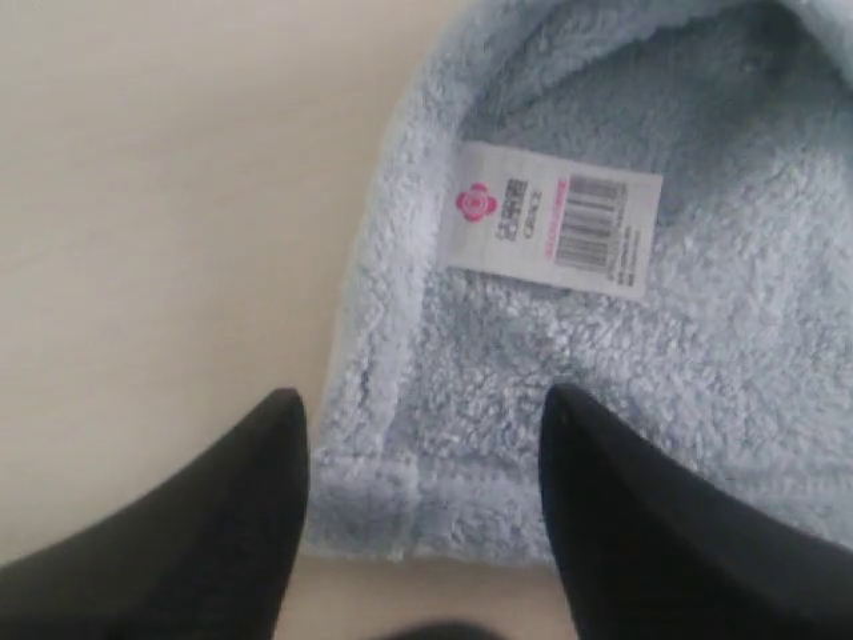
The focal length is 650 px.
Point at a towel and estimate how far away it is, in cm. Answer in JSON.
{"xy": [717, 96], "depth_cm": 16.1}
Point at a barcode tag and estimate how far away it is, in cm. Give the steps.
Location: (528, 216)
Edge pixels: (449, 202), (652, 238)
Apparent span = sqrt((652 - 449)^2 + (238 - 202)^2) = 206 px
True span ≈ 4.6 cm
Distance = focal length * true span / apparent span = 650 * 4.6 / 206 = 14.5 cm
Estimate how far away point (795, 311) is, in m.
0.148
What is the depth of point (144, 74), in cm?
15.2
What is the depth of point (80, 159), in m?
0.147
